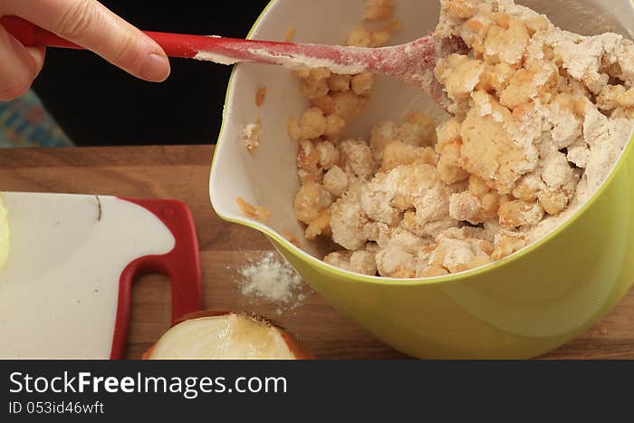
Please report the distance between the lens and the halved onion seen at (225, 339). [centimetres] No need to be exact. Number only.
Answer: 66
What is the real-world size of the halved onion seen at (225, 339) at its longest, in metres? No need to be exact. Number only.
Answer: 0.07
